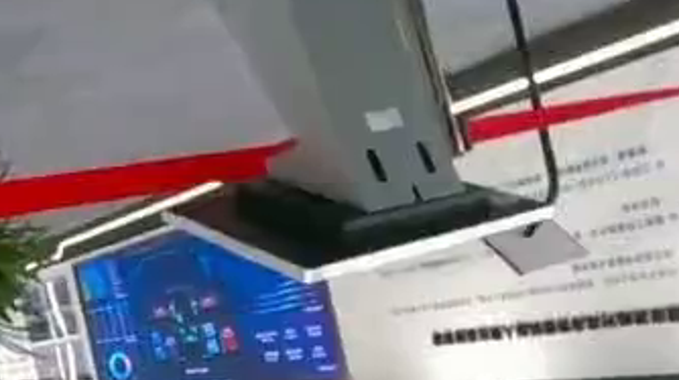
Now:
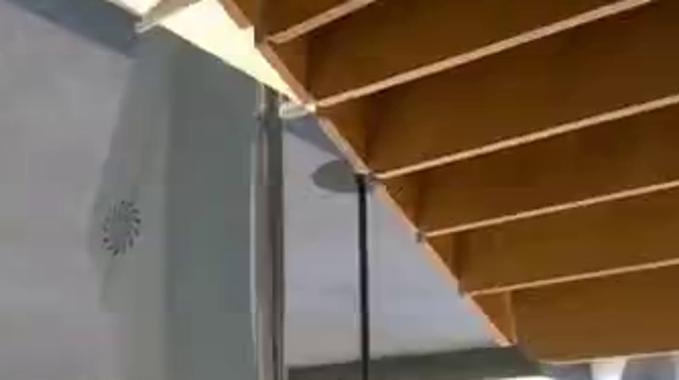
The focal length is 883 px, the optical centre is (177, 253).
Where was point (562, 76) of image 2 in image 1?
out of view
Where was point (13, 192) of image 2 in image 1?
out of view
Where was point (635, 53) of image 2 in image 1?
out of view
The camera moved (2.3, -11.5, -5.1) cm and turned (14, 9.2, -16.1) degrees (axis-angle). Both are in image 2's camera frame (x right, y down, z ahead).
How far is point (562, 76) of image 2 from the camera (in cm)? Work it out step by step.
Match in image 1: out of view, so can't triangulate
Depth by eye ≈ 19.9 cm
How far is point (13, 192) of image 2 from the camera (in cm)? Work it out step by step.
Match in image 1: out of view, so can't triangulate
Depth by eye ≈ 287.8 cm
